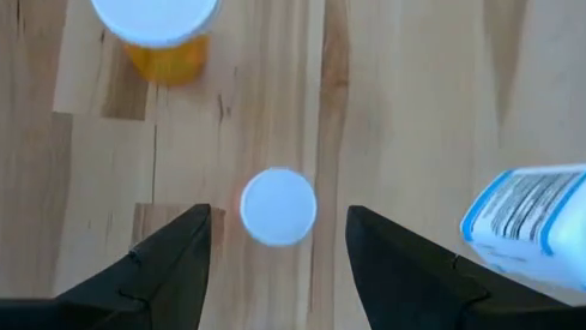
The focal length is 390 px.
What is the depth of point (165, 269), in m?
0.068
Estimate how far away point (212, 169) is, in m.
0.192
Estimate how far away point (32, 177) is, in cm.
18.1
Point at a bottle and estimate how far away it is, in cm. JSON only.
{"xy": [548, 219], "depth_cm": 15.4}
